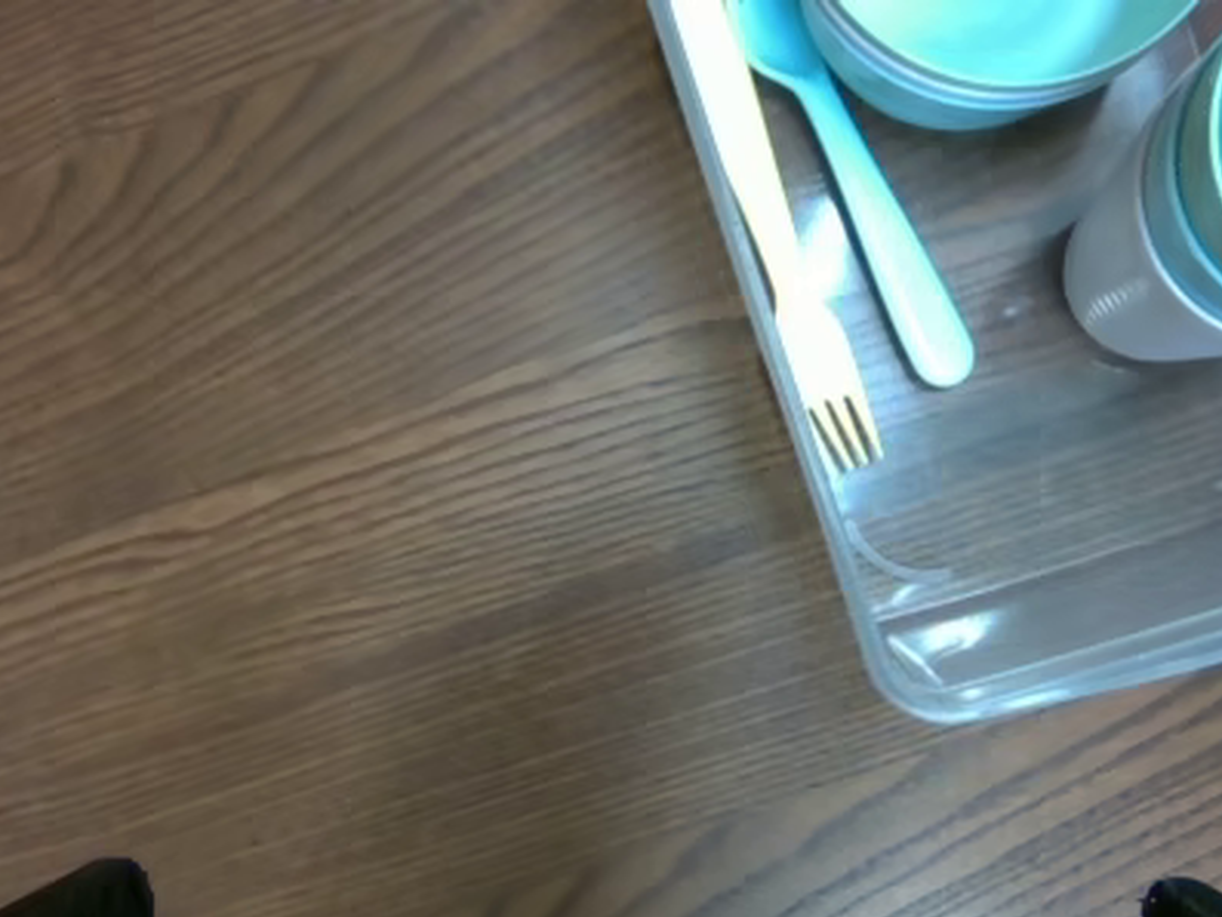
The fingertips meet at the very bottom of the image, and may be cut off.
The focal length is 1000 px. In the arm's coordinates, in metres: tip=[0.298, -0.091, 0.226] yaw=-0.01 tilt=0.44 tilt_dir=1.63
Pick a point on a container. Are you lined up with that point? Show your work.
Container: at (1115, 524)
Going straight down, the gripper lands at: (672, 648)
Gap right in the picture ≈ 0.143 m
Gap up in the picture ≈ 0.041 m
Picture right, in the arm's axes = (cos(yaw), sin(yaw)) = (cos(-0.01), sin(-0.01)) = (1.000, -0.010)
Picture up, in the arm's axes = (-sin(yaw), cos(yaw)) = (0.010, 1.000)
Move = gap right * picture right + gap up * picture up = 0.143 * (1.000, -0.010) + 0.041 * (0.010, 1.000) = (0.143, 0.040) m
New position = tip + move = (0.298, -0.091) + (0.143, 0.040) = (0.441, -0.051) m
Distance to move = sqrt(0.143^2 + 0.040^2) = 0.148 m
Lined up (within 0.02 m)? 0.148 >= 0.02, so no
